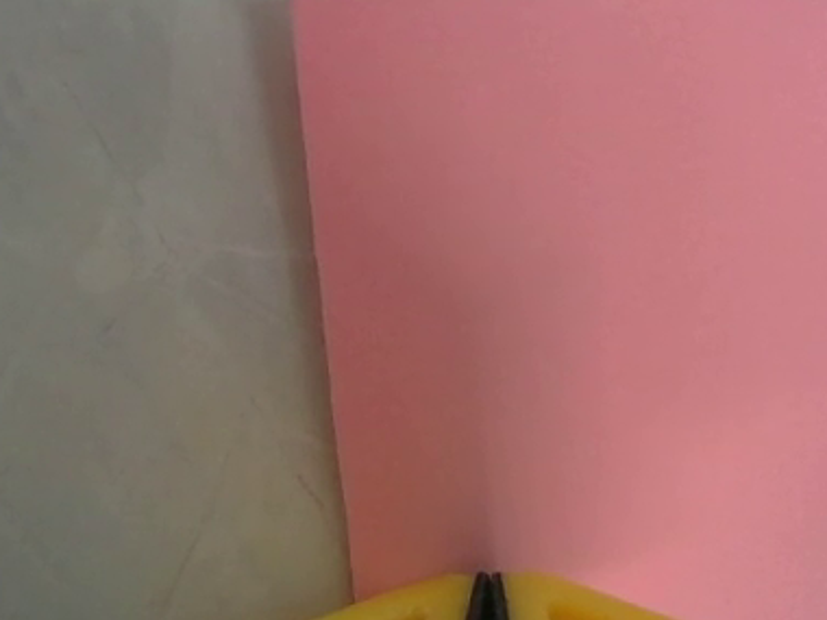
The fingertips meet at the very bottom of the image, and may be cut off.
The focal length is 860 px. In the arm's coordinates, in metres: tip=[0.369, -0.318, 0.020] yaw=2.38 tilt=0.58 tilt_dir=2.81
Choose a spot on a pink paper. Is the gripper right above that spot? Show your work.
Pink paper: pixel (647, 214)
Going straight down, the gripper lands at: (481, 611)
Error right in the image ≈ 0.019 m
Error up in the image ≈ 0.043 m
Image right, in the arm's axes = (cos(yaw), sin(yaw)) = (cos(2.38), sin(2.38)) = (-0.724, 0.690)
Image up, in the arm's axes = (-sin(yaw), cos(yaw)) = (-0.690, -0.724)
Move = error right · image right + error up · image up = 0.019 · (-0.724, 0.690) + 0.043 · (-0.690, -0.724) = (-0.043, -0.018) m
New position = tip + move = (0.369, -0.318) + (-0.043, -0.018) = (0.326, -0.336) m
Distance to move = √((-0.043)² + (-0.018)²) = 0.047 m
Lined up (within 0.02 m)? 0.047 ≥ 0.02, so no
